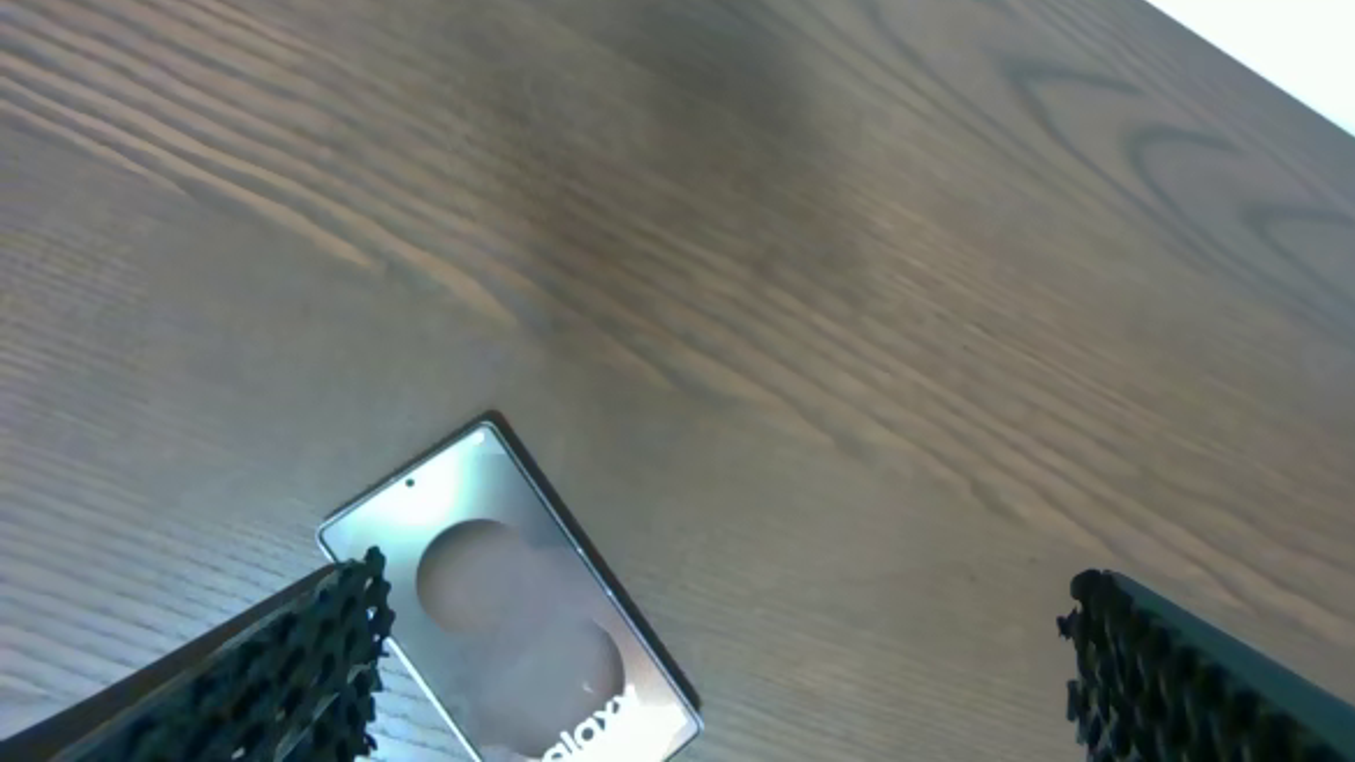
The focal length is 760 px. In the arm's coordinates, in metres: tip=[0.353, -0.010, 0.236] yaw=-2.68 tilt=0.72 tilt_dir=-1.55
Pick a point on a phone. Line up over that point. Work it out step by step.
Phone: at (533, 654)
Where the gripper would land: (546, 520)
Gap right in the picture ≈ -0.002 m
Gap up in the picture ≈ -0.054 m
Picture right, in the arm's axes = (cos(yaw), sin(yaw)) = (cos(-2.68), sin(-2.68)) = (-0.895, -0.445)
Picture up, in the arm's axes = (-sin(yaw), cos(yaw)) = (0.445, -0.895)
Move = gap right * picture right + gap up * picture up = -0.002 * (-0.895, -0.445) + (-0.054) * (0.445, -0.895) = (-0.022, 0.049) m
Target = tip + move = (0.353, -0.010) + (-0.022, 0.049) = (0.331, 0.039) m
Length of the move = sqrt((-0.022)^2 + 0.049^2) = 0.054 m
Lined up before the move (within 0.02 m)? 0.054 >= 0.02, so no
